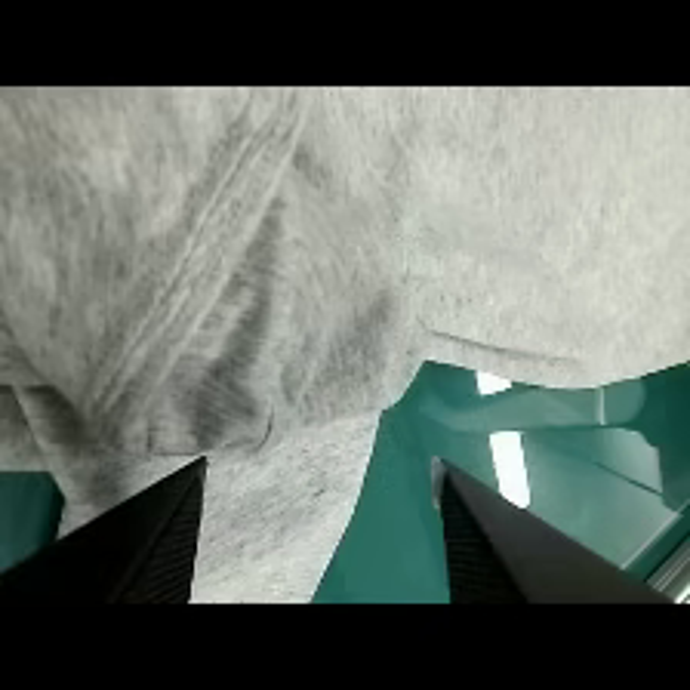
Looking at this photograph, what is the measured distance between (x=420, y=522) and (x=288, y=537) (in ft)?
0.25

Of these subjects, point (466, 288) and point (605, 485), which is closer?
point (466, 288)

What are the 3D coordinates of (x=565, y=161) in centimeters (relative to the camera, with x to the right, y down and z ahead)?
(8.4, -6.8, 25.5)

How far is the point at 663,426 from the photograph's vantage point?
36.7cm

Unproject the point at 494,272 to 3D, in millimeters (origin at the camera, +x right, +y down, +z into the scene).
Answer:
(58, -28, 247)

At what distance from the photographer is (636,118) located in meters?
0.27

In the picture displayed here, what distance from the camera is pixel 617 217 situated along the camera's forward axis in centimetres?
28.3

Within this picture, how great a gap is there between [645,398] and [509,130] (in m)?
0.17

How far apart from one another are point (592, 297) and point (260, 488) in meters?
0.16

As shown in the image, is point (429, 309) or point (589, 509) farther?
point (589, 509)

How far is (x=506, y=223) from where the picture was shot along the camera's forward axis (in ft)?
0.82

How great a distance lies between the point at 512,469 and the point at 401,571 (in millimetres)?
64

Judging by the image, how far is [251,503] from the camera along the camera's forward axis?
0.21 m

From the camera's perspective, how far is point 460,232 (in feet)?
0.77

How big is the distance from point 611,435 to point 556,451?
40 mm

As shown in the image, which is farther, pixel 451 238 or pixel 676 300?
pixel 676 300

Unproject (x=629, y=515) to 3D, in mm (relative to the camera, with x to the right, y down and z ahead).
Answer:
(160, 82, 383)

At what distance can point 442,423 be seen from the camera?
0.27 metres

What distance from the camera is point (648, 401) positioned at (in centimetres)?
35.0

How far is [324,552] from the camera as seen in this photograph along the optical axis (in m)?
0.24

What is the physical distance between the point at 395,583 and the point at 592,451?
118mm
